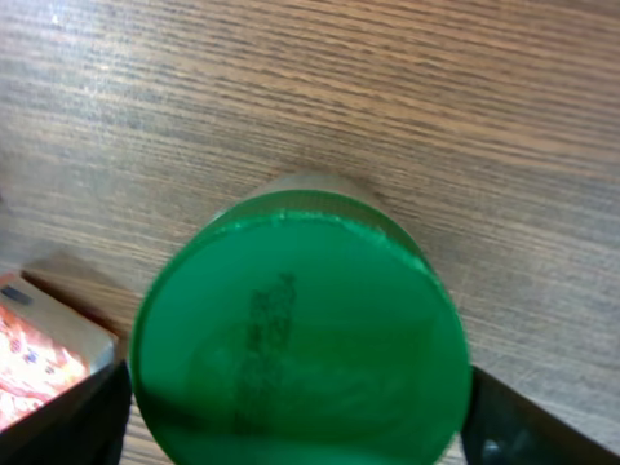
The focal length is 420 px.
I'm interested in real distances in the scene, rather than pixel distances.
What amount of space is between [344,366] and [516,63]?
0.411ft

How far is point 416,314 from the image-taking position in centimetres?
7.1

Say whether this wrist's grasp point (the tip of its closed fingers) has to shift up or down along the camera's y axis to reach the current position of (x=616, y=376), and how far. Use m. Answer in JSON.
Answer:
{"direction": "down", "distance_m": 0.021}

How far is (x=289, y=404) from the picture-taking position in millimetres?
75

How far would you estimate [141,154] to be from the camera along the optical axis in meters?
0.157

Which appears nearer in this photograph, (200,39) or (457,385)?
(457,385)

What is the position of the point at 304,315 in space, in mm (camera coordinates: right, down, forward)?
(-1, 14, 71)

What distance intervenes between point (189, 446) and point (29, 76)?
150 mm

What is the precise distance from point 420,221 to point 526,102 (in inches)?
2.12

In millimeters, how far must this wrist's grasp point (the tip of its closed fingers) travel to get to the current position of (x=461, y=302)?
92

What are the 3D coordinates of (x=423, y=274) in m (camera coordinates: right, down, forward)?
(0.018, 0.007, 0.069)

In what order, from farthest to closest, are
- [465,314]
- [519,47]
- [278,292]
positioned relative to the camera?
[465,314] > [519,47] > [278,292]

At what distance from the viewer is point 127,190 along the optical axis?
160 mm

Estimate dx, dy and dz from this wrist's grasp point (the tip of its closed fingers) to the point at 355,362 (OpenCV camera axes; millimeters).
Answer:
(12, -12, -22)

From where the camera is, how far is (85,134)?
15.7 centimetres

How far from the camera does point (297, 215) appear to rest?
6.8 cm

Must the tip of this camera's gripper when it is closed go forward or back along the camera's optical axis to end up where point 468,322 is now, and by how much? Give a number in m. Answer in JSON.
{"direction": "forward", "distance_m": 0.069}

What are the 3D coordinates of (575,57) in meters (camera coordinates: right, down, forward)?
(0.089, -0.059, 0.143)

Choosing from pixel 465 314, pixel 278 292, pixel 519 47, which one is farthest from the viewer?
pixel 465 314

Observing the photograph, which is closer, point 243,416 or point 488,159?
point 243,416

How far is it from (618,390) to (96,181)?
219 millimetres

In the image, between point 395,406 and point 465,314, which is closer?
point 395,406

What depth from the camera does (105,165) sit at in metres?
0.159

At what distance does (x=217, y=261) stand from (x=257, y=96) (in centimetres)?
9.7

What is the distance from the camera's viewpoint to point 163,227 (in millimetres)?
163

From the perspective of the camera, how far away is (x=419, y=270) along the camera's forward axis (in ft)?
0.225
